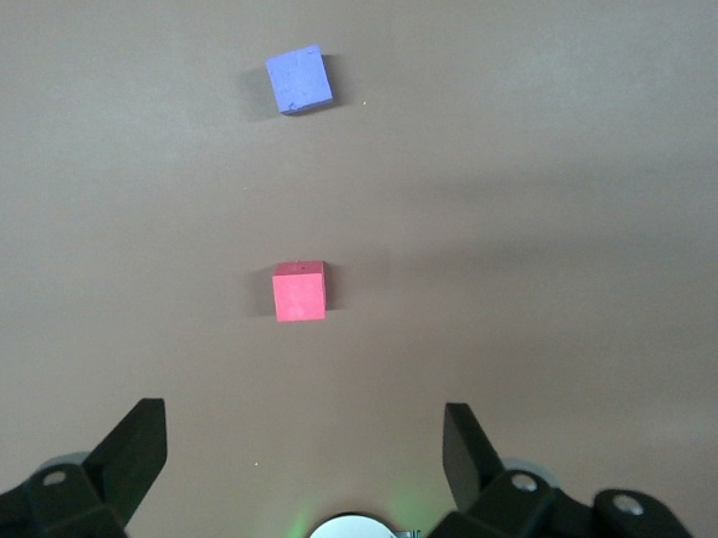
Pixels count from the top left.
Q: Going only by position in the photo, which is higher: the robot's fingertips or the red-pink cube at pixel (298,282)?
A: In the photo, the red-pink cube at pixel (298,282) appears higher than the robot's fingertips.
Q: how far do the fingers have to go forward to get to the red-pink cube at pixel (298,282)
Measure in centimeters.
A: I'd say 40.8 cm.
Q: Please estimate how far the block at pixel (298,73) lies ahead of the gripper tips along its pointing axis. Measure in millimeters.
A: Roughly 376 mm.
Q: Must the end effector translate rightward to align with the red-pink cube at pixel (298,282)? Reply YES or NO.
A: NO
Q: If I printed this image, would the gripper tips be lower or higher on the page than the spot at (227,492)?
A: The gripper tips are higher in the image.
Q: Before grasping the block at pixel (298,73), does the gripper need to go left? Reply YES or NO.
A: YES
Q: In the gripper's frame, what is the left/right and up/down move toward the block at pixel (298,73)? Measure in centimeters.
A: It's 3.1 cm to the left and 22.7 cm up.
